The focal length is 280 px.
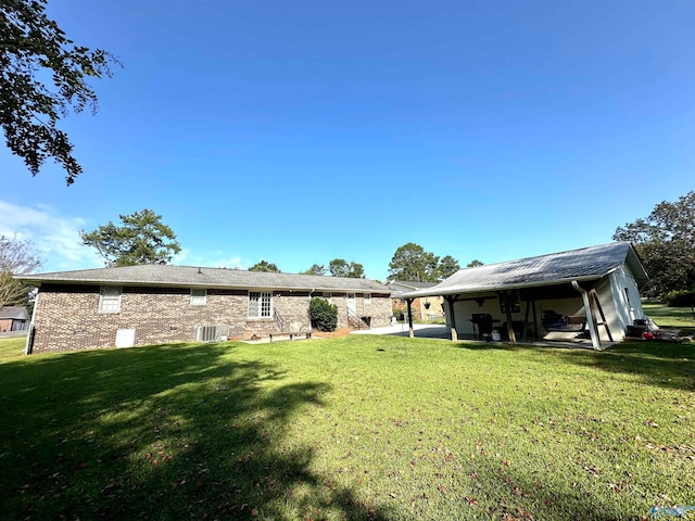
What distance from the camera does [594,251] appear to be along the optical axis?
12.9 m

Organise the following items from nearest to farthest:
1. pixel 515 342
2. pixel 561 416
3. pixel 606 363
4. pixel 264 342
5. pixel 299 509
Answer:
pixel 299 509 < pixel 561 416 < pixel 606 363 < pixel 515 342 < pixel 264 342

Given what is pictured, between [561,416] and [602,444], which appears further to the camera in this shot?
[561,416]

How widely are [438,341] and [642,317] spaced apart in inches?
416

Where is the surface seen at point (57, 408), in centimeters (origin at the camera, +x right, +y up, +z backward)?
(-510, -260, -492)

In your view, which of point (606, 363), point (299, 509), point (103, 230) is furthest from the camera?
point (103, 230)

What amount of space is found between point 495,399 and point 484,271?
1255 centimetres

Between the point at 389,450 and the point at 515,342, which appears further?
the point at 515,342

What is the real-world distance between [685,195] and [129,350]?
45.9 meters

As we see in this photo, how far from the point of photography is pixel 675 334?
381 inches

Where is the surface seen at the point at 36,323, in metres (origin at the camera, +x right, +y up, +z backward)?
(-13.40, -2.74, -12.05)

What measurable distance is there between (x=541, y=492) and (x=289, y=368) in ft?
20.8

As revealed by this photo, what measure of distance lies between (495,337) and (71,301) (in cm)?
1924

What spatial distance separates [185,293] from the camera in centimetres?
1535

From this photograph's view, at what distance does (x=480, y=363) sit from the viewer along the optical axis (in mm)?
7906

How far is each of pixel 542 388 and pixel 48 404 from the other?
9353 mm

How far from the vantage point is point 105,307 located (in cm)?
1359

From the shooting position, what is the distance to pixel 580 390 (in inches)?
209

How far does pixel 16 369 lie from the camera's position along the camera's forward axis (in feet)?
27.5

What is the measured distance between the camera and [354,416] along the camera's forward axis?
4.50 metres

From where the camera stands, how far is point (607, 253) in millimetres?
12266

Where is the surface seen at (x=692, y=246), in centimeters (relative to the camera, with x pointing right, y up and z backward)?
(3087, 122, -2506)

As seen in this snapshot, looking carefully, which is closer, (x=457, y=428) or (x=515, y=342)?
(x=457, y=428)
